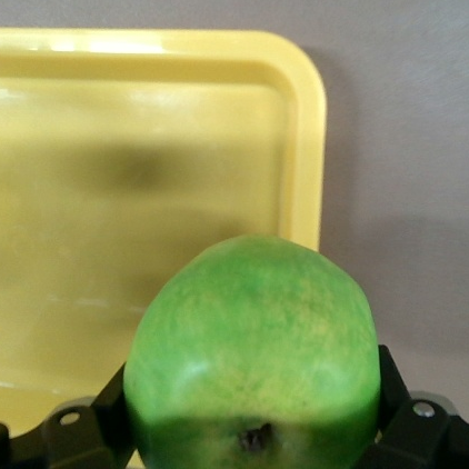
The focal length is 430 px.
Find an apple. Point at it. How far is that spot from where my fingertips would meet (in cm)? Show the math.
Where the fingertips would meet: pixel (261, 360), depth ≈ 16.4 cm
Apple: pixel (250, 371), depth ≈ 11.1 cm
Ahead = object depth - fingertip depth = 11.1 - 16.4 = -5.3 cm
Right of the fingertips ≈ 0.1 cm
Down from the fingertips ≈ -1.6 cm
Distance = √(ahead² + right² + down²) = √((-5.3)² + 0.1² + (-1.6)²) = 5.5 cm
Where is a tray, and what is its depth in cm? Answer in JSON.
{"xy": [98, 155], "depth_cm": 25.7}
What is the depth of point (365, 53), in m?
0.228
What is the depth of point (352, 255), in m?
0.253
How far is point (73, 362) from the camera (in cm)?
29.5
